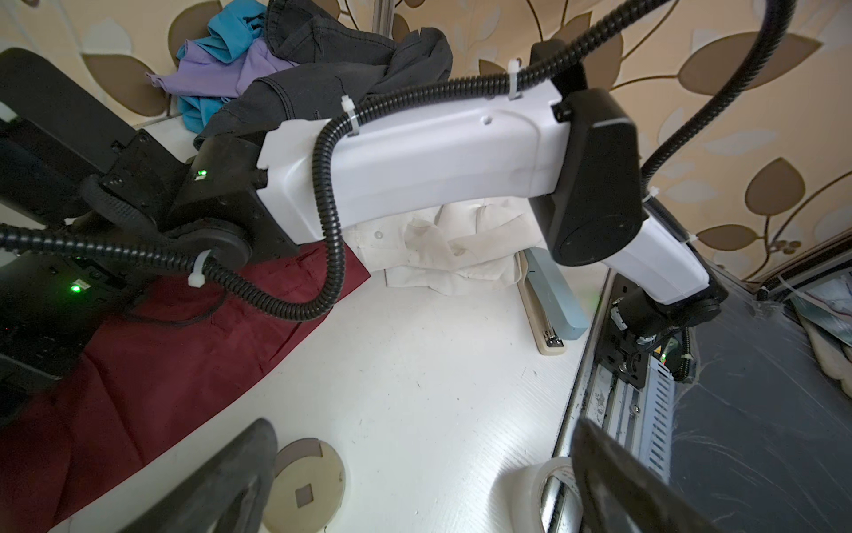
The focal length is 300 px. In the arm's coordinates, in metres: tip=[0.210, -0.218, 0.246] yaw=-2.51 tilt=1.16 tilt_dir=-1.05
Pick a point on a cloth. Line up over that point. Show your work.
Cloth: pixel (155, 378)
Where the gripper would land: (363, 495)
Error right in the image ≈ -0.198 m
Error up in the image ≈ 0.079 m
Image right, in the arm's axes = (cos(yaw), sin(yaw)) = (cos(-2.51), sin(-2.51)) = (-0.807, -0.590)
Image up, in the arm's axes = (-sin(yaw), cos(yaw)) = (0.590, -0.807)
Move = error right × image right + error up × image up = -0.198 × (-0.807, -0.590) + 0.079 × (0.590, -0.807) = (0.206, 0.053) m
New position = tip + move = (0.210, -0.218) + (0.206, 0.053) = (0.416, -0.165) m
Distance to move = √(0.206² + 0.053²) = 0.213 m
Lined up already (within 0.02 m)? 0.213 ≥ 0.02, so no
